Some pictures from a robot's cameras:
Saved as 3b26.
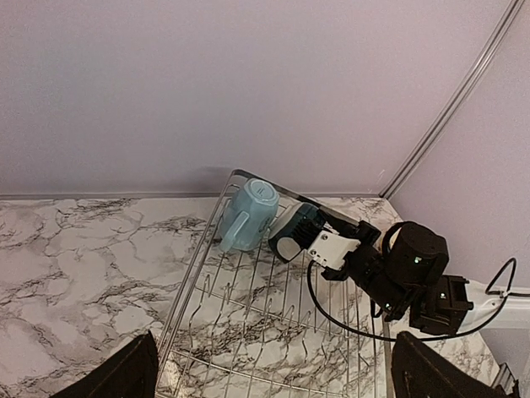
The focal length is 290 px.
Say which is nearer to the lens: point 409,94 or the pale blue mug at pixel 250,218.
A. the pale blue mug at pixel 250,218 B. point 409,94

A

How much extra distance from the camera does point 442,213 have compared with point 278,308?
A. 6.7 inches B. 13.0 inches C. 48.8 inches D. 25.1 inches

B

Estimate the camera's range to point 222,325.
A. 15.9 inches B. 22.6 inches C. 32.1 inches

A

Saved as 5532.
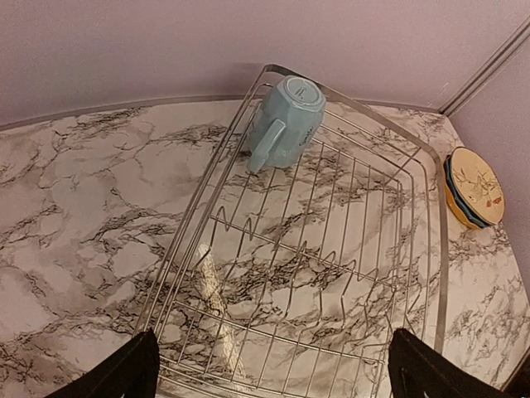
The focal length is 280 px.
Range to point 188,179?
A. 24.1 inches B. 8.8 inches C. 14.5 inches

C

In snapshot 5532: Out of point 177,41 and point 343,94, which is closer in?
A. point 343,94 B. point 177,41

B

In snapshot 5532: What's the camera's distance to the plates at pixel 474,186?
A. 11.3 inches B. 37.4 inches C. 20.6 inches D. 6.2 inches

C

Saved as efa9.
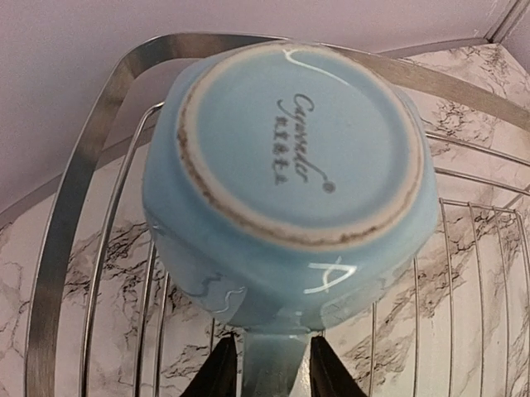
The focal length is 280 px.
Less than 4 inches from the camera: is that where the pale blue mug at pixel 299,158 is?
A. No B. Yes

B

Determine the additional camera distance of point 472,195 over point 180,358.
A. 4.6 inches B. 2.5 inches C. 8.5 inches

B

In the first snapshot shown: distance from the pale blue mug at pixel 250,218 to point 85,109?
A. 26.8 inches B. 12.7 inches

B

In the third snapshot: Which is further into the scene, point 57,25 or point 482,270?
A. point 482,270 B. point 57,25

A

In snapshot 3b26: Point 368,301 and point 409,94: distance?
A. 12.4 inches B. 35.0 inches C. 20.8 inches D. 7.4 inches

C

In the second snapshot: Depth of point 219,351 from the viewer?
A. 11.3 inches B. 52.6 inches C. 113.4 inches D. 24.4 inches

A

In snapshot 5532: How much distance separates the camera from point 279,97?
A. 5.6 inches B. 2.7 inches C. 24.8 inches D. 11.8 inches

D

